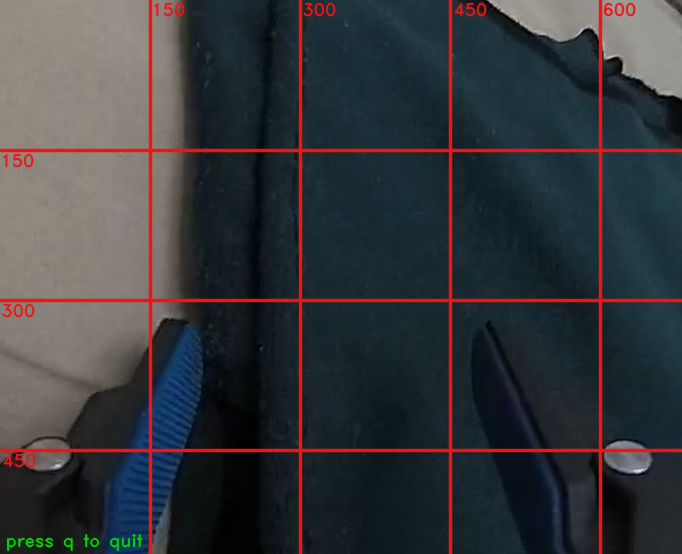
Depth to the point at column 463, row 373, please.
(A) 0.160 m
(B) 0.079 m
(A)

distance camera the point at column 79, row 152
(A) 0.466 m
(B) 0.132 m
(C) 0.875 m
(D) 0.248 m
(B)

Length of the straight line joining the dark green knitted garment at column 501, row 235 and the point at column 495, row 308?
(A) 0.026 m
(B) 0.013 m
(A)

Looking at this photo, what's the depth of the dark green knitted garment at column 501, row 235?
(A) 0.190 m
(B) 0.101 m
(A)

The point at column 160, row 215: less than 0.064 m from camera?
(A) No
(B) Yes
(A)

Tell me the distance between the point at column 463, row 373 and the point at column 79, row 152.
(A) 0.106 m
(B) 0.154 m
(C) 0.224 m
(A)

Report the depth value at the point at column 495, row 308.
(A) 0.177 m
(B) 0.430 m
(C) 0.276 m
(A)

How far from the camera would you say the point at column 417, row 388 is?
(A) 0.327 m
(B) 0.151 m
(B)

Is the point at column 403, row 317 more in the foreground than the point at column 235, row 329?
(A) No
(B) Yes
(A)

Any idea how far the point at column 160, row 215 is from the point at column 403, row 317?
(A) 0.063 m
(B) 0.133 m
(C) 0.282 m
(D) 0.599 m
(A)

